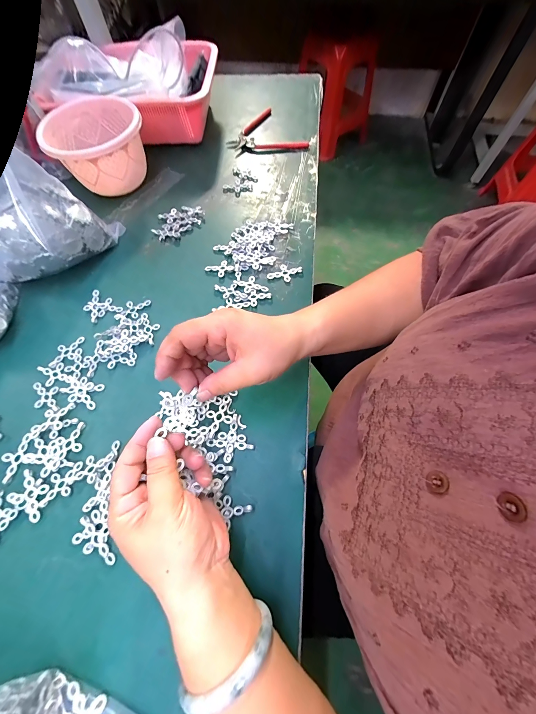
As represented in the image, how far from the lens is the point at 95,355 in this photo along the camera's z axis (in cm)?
33.3

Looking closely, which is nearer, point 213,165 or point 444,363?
point 444,363

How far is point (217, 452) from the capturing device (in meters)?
0.277

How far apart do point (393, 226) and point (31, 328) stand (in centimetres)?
158.3

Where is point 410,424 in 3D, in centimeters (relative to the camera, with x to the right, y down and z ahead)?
(10.0, 4.7, 19.0)

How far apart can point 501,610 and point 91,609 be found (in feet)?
0.985

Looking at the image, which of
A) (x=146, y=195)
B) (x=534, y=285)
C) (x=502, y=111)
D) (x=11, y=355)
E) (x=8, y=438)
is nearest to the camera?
(x=534, y=285)

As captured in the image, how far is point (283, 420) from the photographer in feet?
0.972

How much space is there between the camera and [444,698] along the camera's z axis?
0.400ft

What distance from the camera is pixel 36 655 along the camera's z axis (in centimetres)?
21.9

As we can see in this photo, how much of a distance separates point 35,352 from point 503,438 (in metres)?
0.460

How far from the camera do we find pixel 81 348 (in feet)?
1.115

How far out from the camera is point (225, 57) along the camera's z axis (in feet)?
4.875

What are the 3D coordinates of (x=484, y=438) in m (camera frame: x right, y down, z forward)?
(0.120, 0.045, 0.150)

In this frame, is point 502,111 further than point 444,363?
Yes

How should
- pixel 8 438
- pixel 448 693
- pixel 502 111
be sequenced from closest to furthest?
pixel 448 693, pixel 8 438, pixel 502 111

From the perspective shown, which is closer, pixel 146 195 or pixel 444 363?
pixel 444 363

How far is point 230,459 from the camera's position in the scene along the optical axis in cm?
27.5

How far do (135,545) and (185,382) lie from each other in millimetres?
114

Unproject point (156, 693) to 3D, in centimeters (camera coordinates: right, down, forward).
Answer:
(-8.7, 26.3, 21.2)

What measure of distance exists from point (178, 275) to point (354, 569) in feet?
1.237

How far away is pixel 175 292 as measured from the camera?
14.72 inches

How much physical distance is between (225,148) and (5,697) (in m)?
0.715
